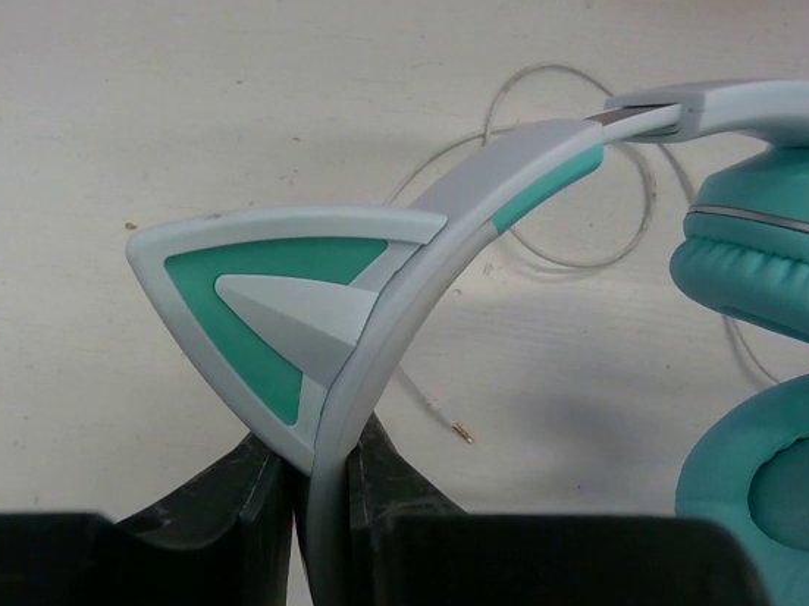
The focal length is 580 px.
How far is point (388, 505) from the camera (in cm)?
8.3
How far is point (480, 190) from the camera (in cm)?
9.6
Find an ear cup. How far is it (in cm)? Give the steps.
Pixel: (749, 261)
Edges: (748, 160), (748, 320)
Apparent size = 320 - 160 = 160 px
True size ~ 3.5 cm
Distance = focal length * true size / apparent size = 580 * 3.5 / 160 = 12.7 cm
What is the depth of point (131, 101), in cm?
33.0
